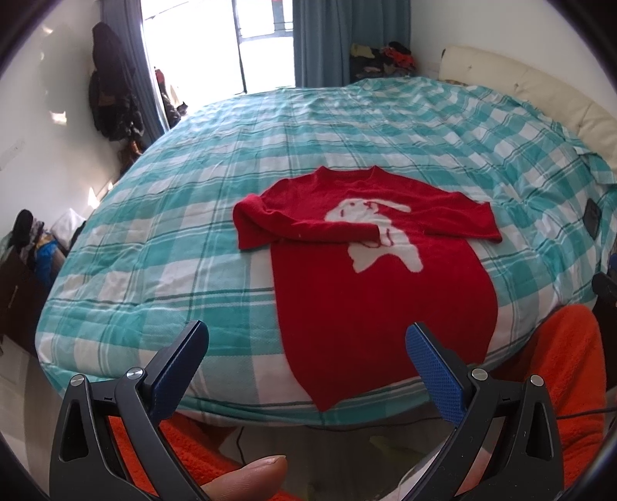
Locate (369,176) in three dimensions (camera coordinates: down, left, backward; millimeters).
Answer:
(-187, -153, -533)

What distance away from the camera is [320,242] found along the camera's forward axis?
0.37 m

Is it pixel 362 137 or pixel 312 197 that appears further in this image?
pixel 362 137

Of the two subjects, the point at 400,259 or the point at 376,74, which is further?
the point at 376,74

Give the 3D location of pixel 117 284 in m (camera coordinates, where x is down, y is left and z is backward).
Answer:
(0.058, 0.366, -0.356)

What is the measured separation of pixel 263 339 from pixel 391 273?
0.637ft

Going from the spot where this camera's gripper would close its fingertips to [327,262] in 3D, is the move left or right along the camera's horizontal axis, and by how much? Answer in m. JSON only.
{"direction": "right", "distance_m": 0.032}

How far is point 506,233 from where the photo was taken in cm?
38.2

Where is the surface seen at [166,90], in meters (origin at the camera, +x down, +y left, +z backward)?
(-2.039, 1.722, -2.049)

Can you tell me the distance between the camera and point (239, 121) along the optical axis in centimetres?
89.0

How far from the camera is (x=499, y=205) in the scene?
1.453 ft

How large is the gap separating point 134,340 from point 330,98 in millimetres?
1406

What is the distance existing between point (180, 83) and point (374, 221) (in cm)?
331.3

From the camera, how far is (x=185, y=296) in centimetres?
32.3

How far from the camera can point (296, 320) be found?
11.28 inches

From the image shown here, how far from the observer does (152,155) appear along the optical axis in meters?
0.77

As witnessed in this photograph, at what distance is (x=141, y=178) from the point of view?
62.8 centimetres

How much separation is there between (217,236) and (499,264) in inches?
20.71

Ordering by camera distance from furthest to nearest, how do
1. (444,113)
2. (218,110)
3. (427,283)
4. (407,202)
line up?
(218,110)
(444,113)
(407,202)
(427,283)

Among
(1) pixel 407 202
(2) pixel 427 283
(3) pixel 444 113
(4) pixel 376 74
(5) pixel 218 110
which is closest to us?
(2) pixel 427 283

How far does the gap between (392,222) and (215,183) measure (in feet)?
1.37

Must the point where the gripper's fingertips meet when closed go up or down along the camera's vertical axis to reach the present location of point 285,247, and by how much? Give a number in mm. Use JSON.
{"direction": "up", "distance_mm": 46}

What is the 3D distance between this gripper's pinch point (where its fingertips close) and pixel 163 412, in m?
0.09

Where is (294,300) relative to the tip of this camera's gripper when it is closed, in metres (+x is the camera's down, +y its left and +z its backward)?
(0.024, 0.014, -0.175)

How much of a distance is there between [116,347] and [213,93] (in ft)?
10.22

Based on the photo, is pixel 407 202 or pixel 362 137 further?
pixel 362 137

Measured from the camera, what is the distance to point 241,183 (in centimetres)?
53.1
